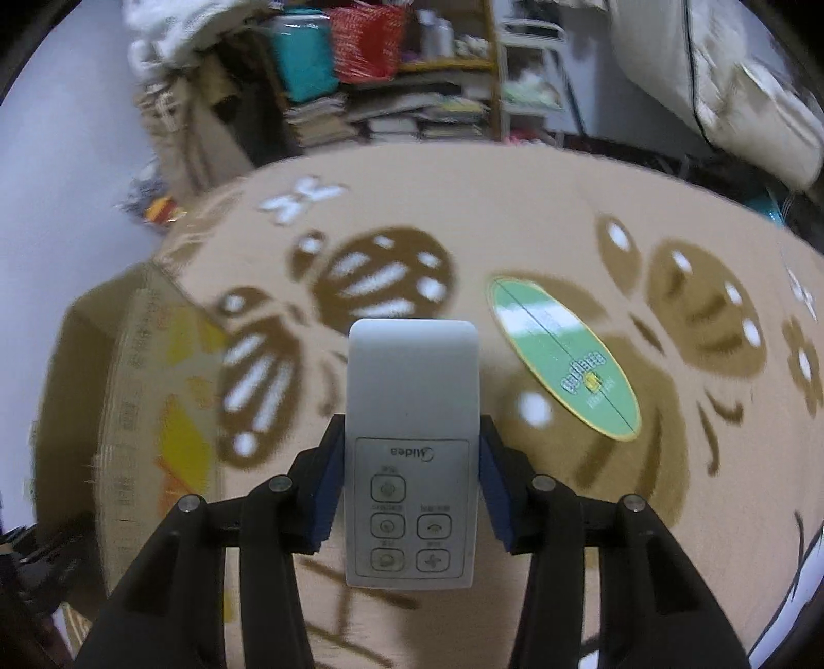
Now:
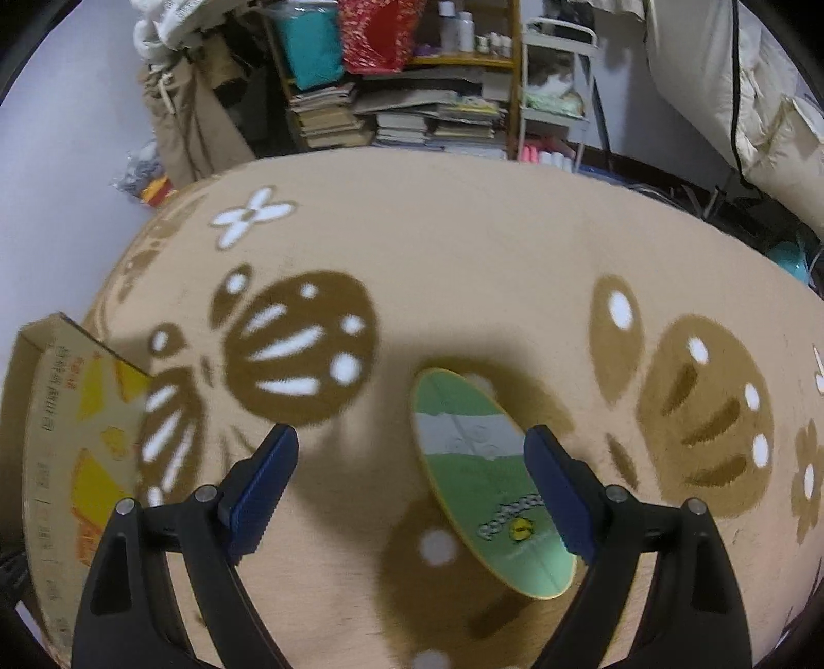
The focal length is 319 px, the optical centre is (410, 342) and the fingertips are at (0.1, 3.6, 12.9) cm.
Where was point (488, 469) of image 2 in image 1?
[558, 339]
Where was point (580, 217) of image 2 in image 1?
[574, 178]
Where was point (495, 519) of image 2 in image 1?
[572, 375]
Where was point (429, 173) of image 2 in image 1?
[454, 157]
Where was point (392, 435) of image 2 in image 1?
[481, 327]
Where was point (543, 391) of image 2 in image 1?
[578, 289]
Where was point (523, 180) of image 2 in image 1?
[524, 155]
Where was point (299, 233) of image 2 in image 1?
[357, 203]
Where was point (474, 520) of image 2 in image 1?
[557, 377]
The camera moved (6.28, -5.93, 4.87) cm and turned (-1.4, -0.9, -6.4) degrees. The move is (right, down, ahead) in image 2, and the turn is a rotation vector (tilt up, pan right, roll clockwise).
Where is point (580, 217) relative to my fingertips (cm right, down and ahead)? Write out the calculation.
Same point in image 1: (574, 178)
Lens distortion: too large to triangulate
Estimated depth ≈ 23.4 cm
Right of the camera ≈ 14.9 cm
Down from the camera ≈ -10.9 cm
Offset = (right, down, depth) - fingertips = (14.9, -10.9, 23.4) - (0.1, 3.6, 12.9) = (14.8, -14.5, 10.5) cm
Between the fingers? no
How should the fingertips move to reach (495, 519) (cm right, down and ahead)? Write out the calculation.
Same point in image 1: (572, 375)
Lens distortion: too large to triangulate
Estimated depth ≈ 13.6 cm
Right of the camera ≈ 4.2 cm
Down from the camera ≈ 8.8 cm
Offset = (right, down, depth) - fingertips = (4.2, 8.8, 13.6) - (0.1, 3.6, 12.9) = (4.1, 5.2, 0.7) cm
Between the fingers? no
